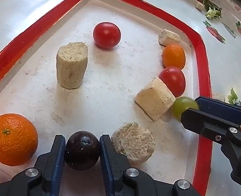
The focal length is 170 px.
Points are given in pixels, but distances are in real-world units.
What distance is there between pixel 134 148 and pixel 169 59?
126mm

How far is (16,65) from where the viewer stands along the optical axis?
5.39 inches

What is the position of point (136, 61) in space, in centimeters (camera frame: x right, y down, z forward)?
(2.1, -4.3, 20.3)

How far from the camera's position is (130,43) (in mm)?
217

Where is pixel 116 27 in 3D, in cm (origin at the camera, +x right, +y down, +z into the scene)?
(-0.2, -8.0, 18.3)

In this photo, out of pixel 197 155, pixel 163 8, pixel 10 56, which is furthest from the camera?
pixel 163 8

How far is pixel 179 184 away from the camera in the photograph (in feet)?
0.238

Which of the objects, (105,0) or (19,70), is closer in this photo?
(19,70)

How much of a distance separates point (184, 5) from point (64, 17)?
37.4 cm

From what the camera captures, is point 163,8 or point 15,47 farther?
point 163,8

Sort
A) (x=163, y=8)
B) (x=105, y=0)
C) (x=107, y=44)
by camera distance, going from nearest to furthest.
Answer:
(x=107, y=44) → (x=105, y=0) → (x=163, y=8)

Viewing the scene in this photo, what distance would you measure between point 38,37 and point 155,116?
0.143 m

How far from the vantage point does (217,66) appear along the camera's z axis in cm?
28.8

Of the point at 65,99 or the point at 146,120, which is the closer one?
the point at 65,99

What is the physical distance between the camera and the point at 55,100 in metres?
0.141

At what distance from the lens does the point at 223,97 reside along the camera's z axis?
0.677ft

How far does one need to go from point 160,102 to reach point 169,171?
0.215 ft

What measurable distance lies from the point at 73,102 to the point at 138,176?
0.304 ft

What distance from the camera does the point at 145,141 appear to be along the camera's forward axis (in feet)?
0.399

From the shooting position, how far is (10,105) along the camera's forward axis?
0.401 feet

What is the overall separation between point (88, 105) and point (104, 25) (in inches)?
3.59

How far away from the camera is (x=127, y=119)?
0.518ft

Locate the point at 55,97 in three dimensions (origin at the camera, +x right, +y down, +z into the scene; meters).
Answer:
(-0.057, 0.000, 0.142)
